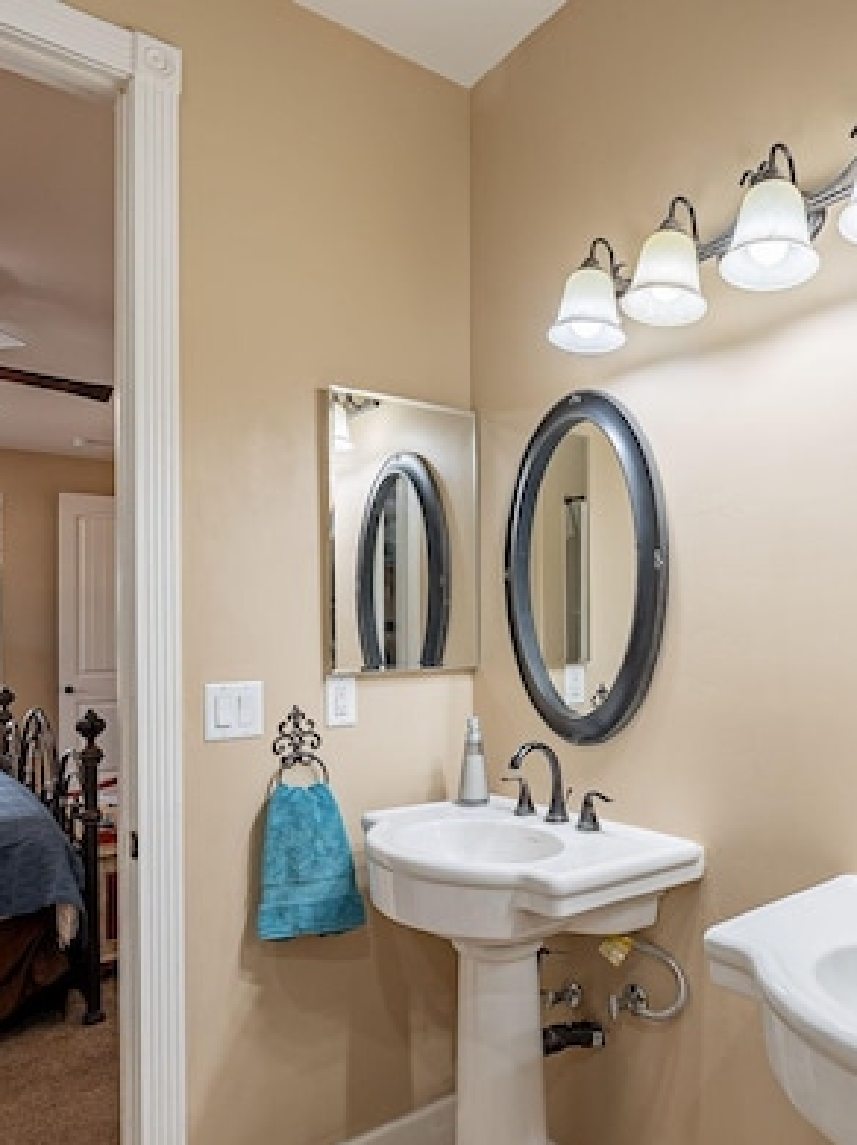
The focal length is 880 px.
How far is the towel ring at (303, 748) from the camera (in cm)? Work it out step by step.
Edge pixels: (297, 704), (326, 783)
Actual span ≈ 18.6 cm
Apparent span = √((326 - 297)² + (783 - 704)²) = 84 px
Distance from the camera = focal length × actual span / apparent span = 880 × 18.6 / 84 = 194.9 cm
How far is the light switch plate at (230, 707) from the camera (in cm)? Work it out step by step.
Edge pixels: (233, 681), (233, 740)
Actual span ≈ 12.4 cm
Apparent span = 740 - 681 = 59 px
Distance from the camera = focal length × actual span / apparent span = 880 × 12.4 / 59 = 184.9 cm
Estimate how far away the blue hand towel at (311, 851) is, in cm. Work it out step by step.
Edge pixels: (313, 780), (313, 936)
Actual span ≈ 33.1 cm
Apparent span = 936 - 780 = 156 px
Distance from the camera = focal length × actual span / apparent span = 880 × 33.1 / 156 = 186.7 cm
